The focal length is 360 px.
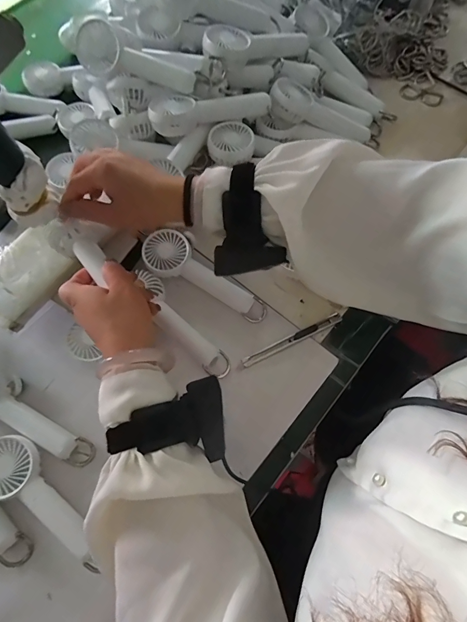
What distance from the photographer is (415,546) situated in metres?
0.208

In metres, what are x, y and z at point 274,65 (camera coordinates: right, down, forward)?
(0.053, -0.316, 0.470)

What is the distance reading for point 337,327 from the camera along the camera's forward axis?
16.84 inches

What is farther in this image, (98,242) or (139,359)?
(98,242)

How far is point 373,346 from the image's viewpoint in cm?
41.6

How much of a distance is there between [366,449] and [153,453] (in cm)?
17.2

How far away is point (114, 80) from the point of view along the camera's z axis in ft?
1.476

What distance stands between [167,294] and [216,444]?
0.632 feet

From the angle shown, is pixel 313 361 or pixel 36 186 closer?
pixel 36 186

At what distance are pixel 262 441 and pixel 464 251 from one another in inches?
9.94

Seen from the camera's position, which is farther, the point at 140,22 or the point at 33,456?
the point at 140,22

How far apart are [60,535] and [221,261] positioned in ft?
0.996

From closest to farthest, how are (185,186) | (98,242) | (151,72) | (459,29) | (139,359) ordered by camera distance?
(139,359)
(185,186)
(98,242)
(151,72)
(459,29)

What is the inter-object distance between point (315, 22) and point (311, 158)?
1.208 ft

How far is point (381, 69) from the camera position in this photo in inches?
21.70

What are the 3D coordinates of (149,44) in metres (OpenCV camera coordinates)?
(-0.105, -0.334, 0.457)

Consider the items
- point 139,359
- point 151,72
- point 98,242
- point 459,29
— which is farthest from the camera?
point 459,29

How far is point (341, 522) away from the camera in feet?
0.820

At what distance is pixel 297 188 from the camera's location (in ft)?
0.973

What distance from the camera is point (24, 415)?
37.8 cm

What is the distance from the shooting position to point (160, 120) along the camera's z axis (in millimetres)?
431

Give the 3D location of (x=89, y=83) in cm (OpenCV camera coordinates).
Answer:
(-20.9, -32.9, 52.6)

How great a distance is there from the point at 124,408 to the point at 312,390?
8.19 inches
